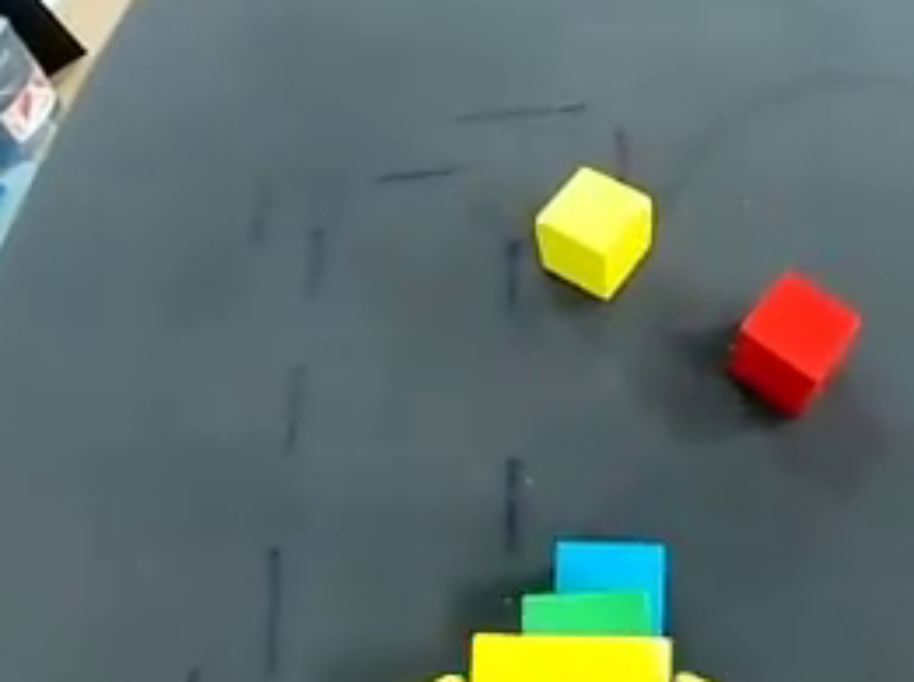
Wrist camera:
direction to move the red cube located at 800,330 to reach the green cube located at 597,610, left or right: left
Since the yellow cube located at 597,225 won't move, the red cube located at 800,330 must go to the left in the image to meet it.
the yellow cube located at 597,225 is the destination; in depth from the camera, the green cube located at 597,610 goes farther
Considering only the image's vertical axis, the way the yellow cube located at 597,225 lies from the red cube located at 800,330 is up.
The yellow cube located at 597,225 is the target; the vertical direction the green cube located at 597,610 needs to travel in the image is up.
